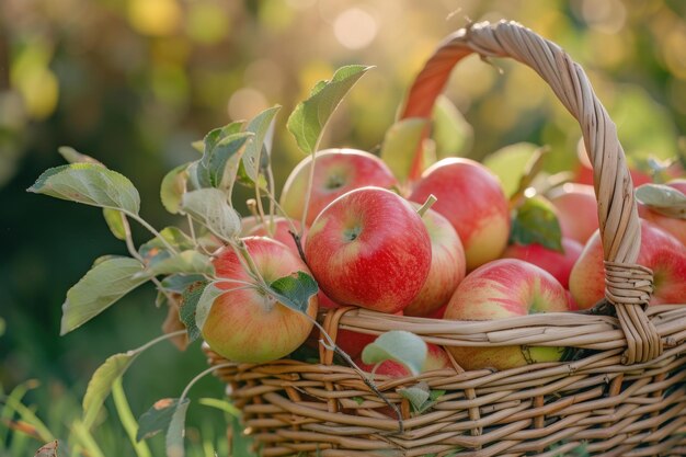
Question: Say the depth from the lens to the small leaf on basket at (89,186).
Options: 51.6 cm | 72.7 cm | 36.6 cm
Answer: 72.7 cm

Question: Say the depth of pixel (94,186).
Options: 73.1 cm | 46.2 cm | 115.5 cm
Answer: 73.1 cm

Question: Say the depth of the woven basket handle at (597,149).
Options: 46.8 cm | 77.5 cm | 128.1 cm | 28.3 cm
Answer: 77.5 cm

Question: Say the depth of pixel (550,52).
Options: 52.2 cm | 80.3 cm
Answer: 80.3 cm

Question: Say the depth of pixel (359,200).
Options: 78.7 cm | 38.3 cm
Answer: 78.7 cm

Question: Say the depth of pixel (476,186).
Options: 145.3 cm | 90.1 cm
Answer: 90.1 cm

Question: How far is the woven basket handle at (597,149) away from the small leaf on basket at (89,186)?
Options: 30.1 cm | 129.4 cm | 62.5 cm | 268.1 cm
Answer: 30.1 cm

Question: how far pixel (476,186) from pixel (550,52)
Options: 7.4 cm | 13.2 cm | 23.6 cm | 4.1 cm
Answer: 13.2 cm

